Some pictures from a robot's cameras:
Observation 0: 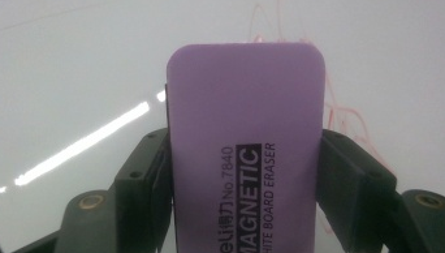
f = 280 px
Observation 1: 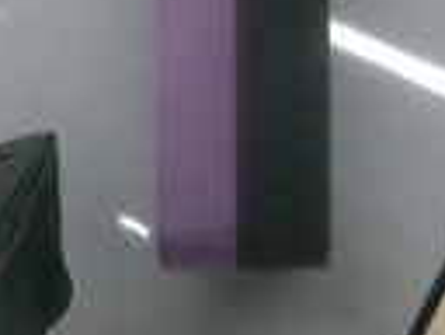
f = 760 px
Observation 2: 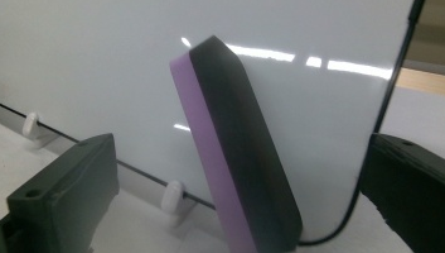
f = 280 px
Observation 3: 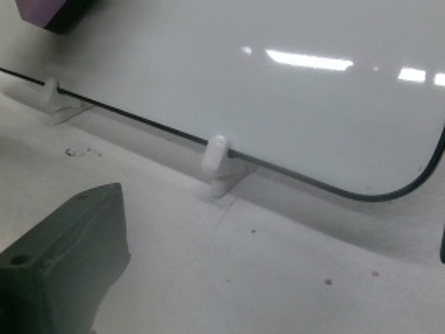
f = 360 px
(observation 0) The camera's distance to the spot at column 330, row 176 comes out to 8 centimetres.
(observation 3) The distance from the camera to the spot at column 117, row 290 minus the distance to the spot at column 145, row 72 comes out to -7 centimetres.
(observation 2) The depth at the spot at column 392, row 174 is 9 centimetres.
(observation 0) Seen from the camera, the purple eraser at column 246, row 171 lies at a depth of 9 centimetres.
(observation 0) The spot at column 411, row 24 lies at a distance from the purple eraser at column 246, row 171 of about 20 centimetres.
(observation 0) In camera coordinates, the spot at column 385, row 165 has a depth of 19 centimetres.
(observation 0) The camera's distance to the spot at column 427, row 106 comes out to 20 centimetres.
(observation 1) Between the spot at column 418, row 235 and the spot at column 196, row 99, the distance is 7 centimetres.
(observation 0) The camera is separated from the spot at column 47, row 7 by 16 centimetres.
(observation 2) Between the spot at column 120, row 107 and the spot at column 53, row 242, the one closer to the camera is the spot at column 53, row 242.
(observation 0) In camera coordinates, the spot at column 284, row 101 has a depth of 9 centimetres.
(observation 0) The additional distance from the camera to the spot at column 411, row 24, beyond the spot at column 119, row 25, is 5 centimetres.
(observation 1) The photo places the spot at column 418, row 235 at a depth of 17 centimetres.
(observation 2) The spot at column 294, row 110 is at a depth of 16 centimetres.
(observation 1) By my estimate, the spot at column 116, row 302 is 17 centimetres from the camera.
